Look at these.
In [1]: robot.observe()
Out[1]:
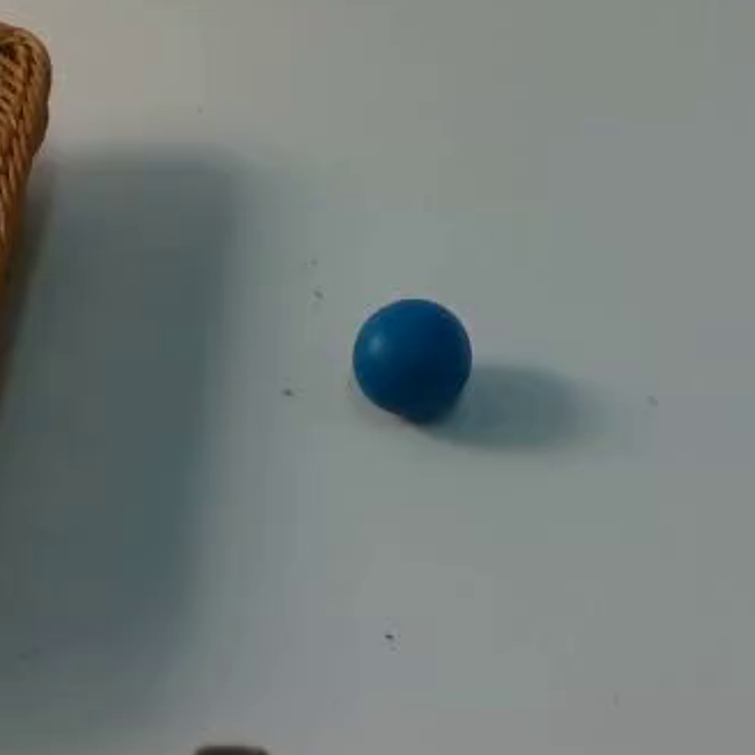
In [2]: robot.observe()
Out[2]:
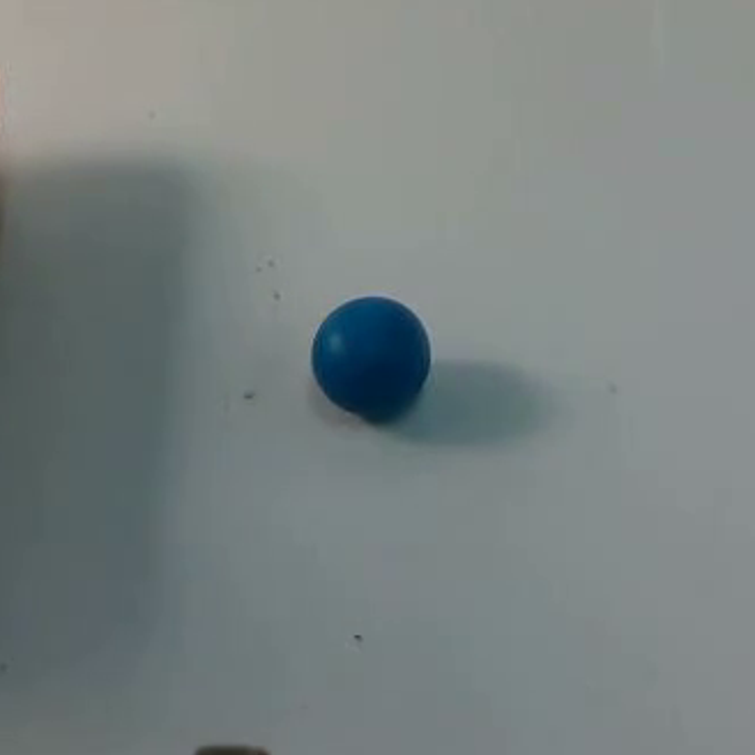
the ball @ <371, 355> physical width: 1.7 in
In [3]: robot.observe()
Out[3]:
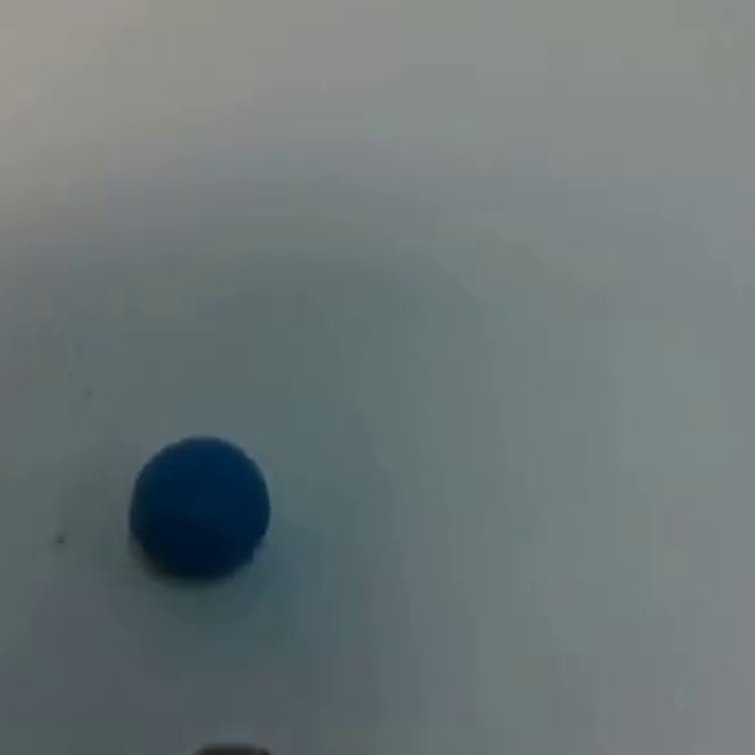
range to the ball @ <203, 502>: 17.0 in
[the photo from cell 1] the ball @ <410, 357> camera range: 19.9 in
